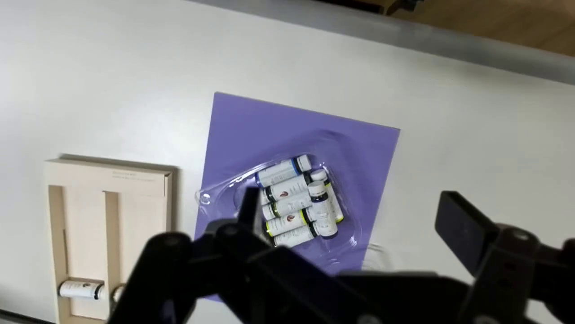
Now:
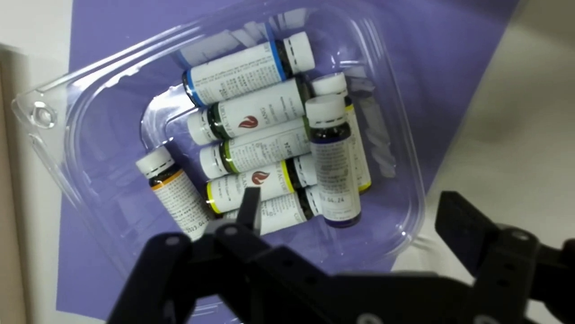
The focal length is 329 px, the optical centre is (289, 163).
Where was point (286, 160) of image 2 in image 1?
[302, 209]
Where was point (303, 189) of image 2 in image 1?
[311, 222]
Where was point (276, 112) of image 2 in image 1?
[296, 189]
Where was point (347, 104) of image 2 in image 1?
[325, 184]
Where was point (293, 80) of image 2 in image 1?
[302, 174]
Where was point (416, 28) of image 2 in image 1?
[355, 146]
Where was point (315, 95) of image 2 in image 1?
[312, 181]
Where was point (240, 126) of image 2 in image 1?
[280, 195]
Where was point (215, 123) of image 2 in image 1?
[269, 195]
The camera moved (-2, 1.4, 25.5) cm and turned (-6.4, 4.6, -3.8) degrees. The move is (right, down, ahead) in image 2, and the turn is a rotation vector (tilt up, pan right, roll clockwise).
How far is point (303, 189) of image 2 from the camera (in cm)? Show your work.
Match in image 1: (311, 222)
Lens distortion: small
Without the rotation = (311, 222) rotated by (6.4, -4.6, 3.8) degrees = (282, 185)
Shift in x = 282 - 303 = -21 px
Pixels from centre = 282 - 289 = -7 px
Depth = (focal length * move right - pixels from centre * move ahead) / shift = (329 * (-2) - (-7) * 25.5) / (-21) = (-658 - (-178.5)) / (-21) = -479.5 / (-21) = 22.8 cm
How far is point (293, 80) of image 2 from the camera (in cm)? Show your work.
Match in image 1: (302, 174)
Lens distortion: small
Without the rotation = (302, 174) rotated by (6.4, -4.6, 3.8) degrees = (276, 137)
Shift in y = 137 - 80 = 57 px
Pixels from centre = 137 - 163 = -26 px
Depth = (focal length * move down - pixels from centre * move ahead) / shift = (329 * 1.4 - (-26) * 25.5) / 57 = (460.6 - (-663)) / 57 = 1123.6 / 57 = 19.7 cm
